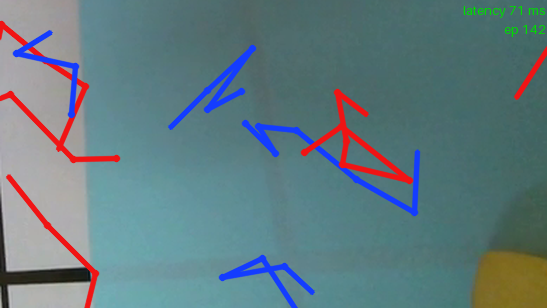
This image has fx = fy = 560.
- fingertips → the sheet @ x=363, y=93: 4.6 centimetres.
